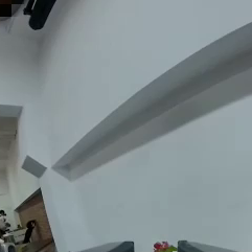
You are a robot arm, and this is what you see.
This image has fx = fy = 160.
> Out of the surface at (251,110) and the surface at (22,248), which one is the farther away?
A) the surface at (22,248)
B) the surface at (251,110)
A)
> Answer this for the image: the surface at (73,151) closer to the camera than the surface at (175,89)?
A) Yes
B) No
B)
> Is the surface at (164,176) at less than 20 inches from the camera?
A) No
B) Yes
A)
